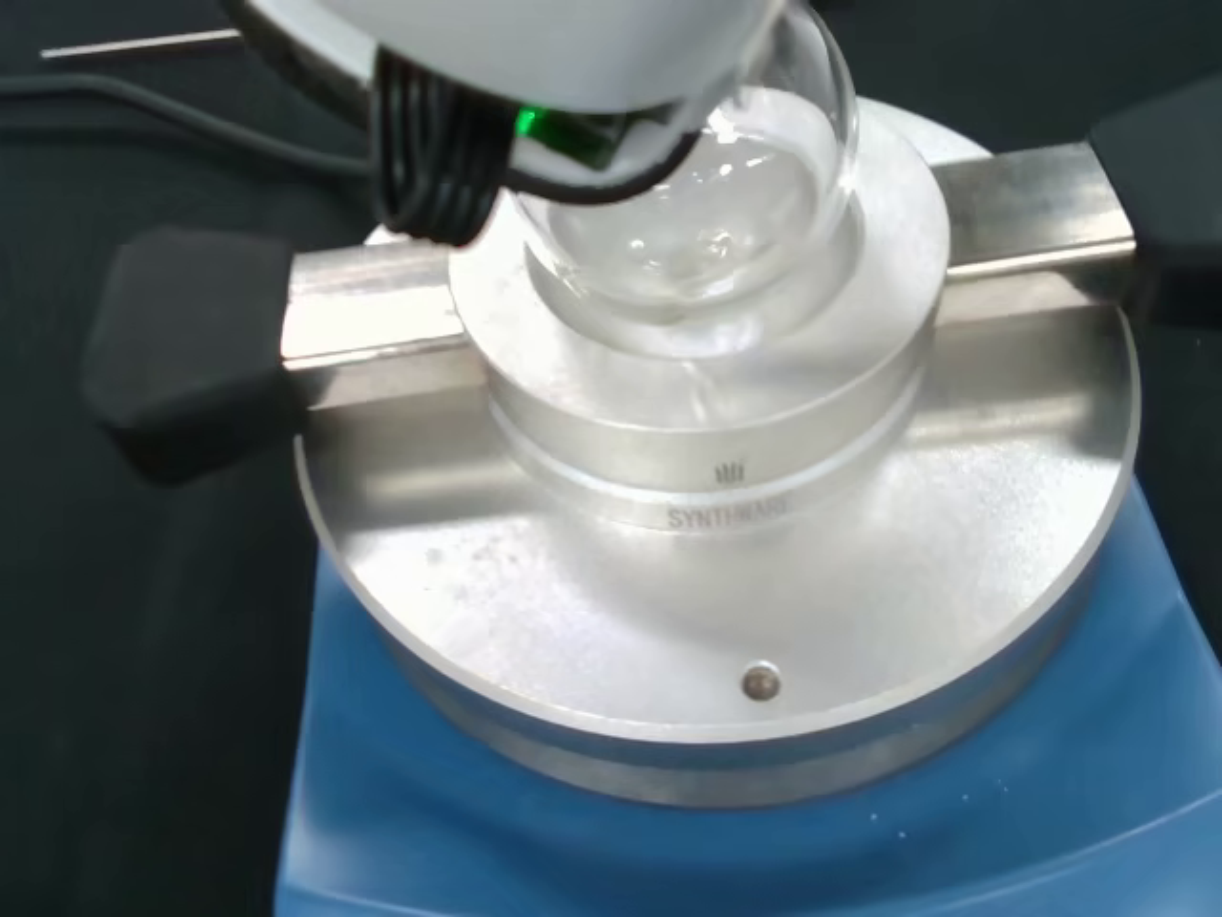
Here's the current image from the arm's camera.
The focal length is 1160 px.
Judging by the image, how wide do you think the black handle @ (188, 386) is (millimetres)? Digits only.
29

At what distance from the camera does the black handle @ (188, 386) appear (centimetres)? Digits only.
18.0

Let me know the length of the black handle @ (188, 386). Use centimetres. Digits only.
4.2

